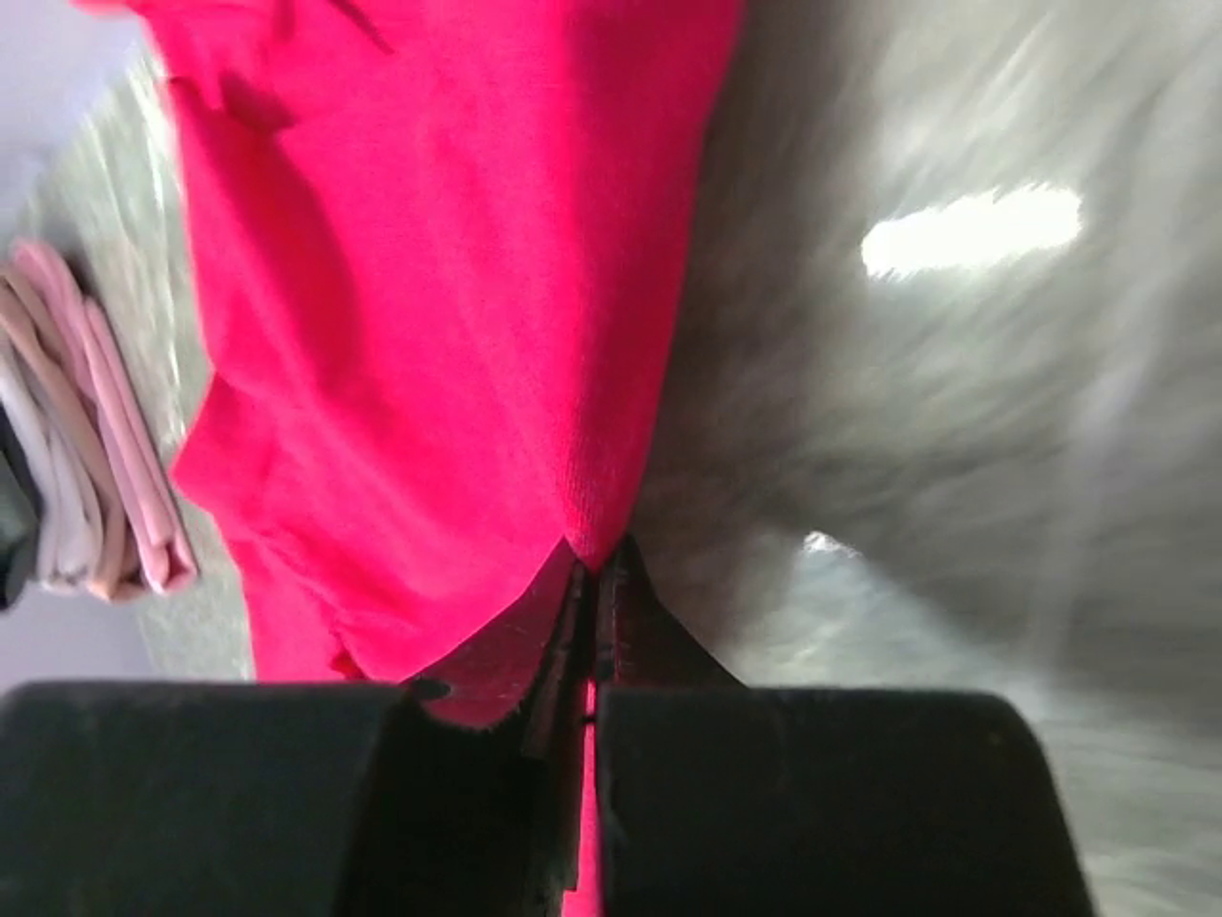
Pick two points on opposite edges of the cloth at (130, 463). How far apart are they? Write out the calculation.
Real size: about 20.7 cm
Opposite edges: (40, 242), (181, 587)
Size in the image = sqrt((181 - 40)^2 + (587 - 242)^2) = 373 px
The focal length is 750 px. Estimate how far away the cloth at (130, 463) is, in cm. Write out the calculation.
Distance from the camera = focal length * real size / size in the image = 750 * 20.7 / 373 = 41.6 cm
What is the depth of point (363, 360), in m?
0.21
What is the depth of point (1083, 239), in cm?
10.1
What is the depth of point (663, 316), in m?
0.14
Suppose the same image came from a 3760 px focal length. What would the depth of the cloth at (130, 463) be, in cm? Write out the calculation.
Distance from the camera = focal length * real size / size in the image = 3760 * 20.7 / 373 = 208.7 cm
